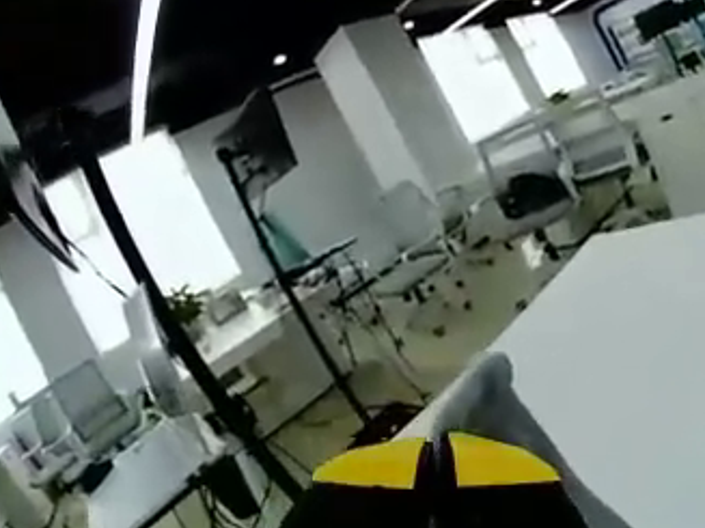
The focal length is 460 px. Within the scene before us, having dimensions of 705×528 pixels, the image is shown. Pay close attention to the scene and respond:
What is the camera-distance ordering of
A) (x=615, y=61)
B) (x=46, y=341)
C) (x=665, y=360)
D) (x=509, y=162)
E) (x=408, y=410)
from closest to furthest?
(x=665, y=360) < (x=408, y=410) < (x=509, y=162) < (x=46, y=341) < (x=615, y=61)

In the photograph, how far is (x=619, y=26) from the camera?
4418mm

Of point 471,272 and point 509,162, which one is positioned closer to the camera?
point 509,162

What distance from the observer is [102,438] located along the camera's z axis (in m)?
2.888

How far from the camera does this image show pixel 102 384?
3.068 metres

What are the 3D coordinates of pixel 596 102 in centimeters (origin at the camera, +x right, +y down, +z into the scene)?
(141.3, -95.2, 230.2)

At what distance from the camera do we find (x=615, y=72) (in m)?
4.575

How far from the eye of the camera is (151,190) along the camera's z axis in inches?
179.70

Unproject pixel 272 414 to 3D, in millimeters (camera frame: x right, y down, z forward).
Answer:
(-589, 1071, 3123)

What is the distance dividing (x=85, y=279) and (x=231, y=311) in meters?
2.103

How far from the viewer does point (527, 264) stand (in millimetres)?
3374

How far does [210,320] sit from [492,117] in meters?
3.689

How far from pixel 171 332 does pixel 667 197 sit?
8.631 feet

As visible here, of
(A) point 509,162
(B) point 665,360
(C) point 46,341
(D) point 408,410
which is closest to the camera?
(B) point 665,360

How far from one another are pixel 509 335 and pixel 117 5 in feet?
10.431

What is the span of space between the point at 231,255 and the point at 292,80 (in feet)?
7.053

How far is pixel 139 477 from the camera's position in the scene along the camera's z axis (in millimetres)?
641

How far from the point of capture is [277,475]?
780 mm

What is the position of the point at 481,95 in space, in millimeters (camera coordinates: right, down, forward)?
(1430, -1905, 4792)

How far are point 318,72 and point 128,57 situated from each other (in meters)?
2.568

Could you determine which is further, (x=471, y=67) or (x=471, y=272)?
(x=471, y=67)

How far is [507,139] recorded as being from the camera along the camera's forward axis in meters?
2.745

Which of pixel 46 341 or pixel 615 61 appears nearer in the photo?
pixel 46 341
